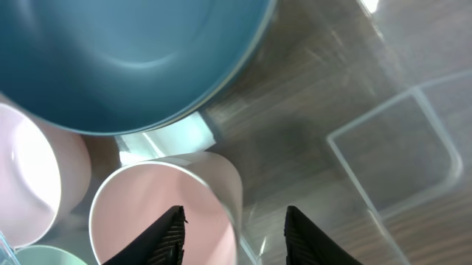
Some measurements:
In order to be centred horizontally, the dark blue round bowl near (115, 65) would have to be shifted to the right.
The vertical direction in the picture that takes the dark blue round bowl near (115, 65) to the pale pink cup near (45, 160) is down.
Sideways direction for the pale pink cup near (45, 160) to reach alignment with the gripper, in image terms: right.
